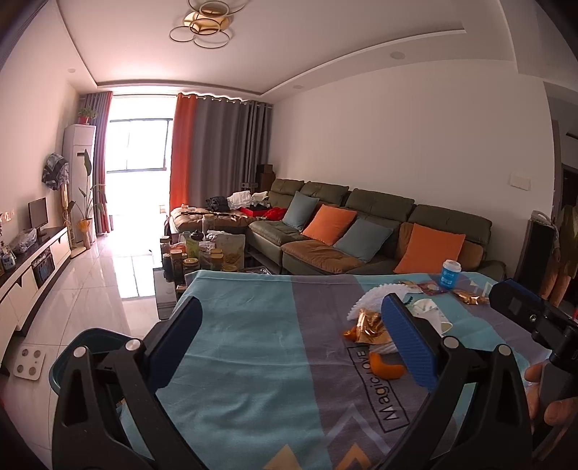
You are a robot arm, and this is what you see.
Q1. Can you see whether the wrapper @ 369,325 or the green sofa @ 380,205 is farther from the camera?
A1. green sofa

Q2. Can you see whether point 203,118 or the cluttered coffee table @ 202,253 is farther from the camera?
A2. point 203,118

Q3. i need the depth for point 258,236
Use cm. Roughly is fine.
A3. 234

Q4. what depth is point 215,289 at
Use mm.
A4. 478

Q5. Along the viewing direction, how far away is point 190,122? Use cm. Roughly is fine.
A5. 316

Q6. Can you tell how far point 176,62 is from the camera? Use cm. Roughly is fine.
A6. 195

